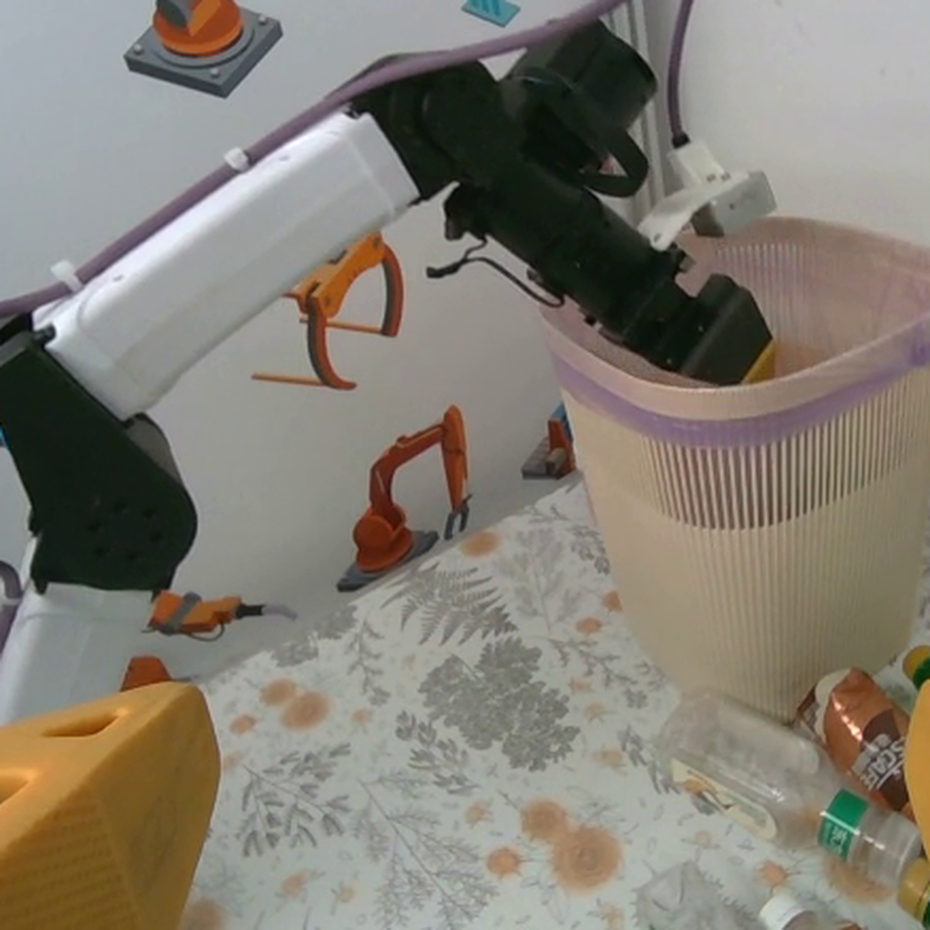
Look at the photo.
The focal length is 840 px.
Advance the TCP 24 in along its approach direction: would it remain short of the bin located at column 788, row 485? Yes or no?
No.
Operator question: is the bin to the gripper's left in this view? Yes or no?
No.
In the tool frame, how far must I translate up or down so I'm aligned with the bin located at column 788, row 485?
Down by 7.0 in.
